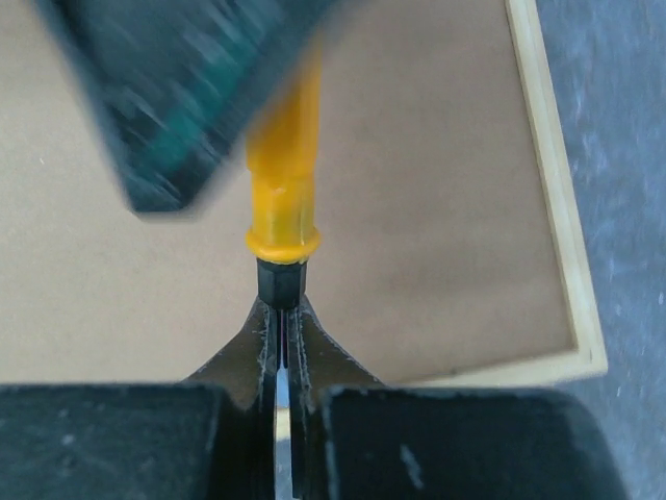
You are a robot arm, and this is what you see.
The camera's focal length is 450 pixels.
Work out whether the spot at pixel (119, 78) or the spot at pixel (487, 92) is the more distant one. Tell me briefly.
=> The spot at pixel (487, 92) is farther.
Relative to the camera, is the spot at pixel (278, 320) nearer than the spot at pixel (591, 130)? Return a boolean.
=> true
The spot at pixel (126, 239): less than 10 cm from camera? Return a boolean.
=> false
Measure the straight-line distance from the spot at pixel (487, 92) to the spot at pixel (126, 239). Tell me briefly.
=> About 23.3 cm, straight-line.
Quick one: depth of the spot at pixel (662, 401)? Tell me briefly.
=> About 29.6 cm from the camera.
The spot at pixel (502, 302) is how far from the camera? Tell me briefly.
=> 27.9 cm or so.
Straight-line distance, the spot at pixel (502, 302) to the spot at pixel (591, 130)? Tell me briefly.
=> Close to 12.1 cm.
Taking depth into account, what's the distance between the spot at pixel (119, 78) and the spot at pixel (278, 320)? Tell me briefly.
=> They're about 7.0 cm apart.
